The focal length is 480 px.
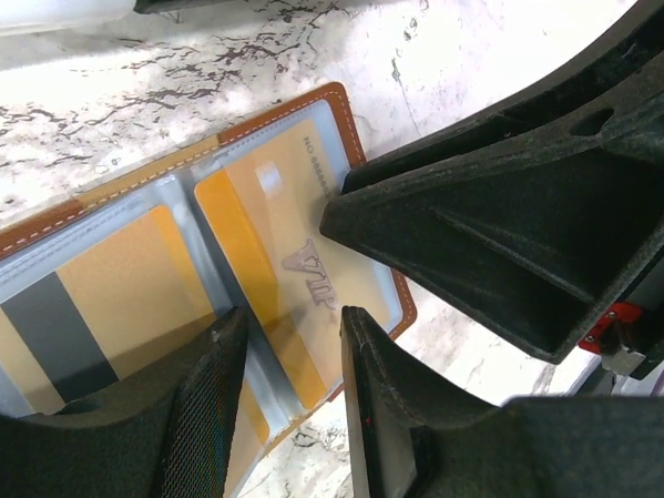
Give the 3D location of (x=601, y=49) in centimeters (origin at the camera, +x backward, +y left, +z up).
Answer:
(-13.4, -7.4, 5.5)

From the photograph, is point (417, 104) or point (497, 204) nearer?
point (497, 204)

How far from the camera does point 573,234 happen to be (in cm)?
12.7

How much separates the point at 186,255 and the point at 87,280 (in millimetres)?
27

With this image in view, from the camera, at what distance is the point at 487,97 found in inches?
9.86

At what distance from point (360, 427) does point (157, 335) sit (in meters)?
0.063

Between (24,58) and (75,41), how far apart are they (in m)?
0.013

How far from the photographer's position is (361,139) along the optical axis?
0.188 metres

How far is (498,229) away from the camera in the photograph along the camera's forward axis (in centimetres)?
13.3

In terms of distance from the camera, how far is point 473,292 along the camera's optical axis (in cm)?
14.3

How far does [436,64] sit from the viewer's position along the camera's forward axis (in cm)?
21.7

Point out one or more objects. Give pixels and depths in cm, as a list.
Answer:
- brown leather bifold card holder (41,223): 11.2 cm

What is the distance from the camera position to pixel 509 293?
0.140m

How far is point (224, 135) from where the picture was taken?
0.144 m

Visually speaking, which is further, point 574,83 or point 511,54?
point 511,54

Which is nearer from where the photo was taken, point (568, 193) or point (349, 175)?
point (568, 193)

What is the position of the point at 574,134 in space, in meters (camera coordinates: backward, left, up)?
(-0.108, -0.054, 0.025)
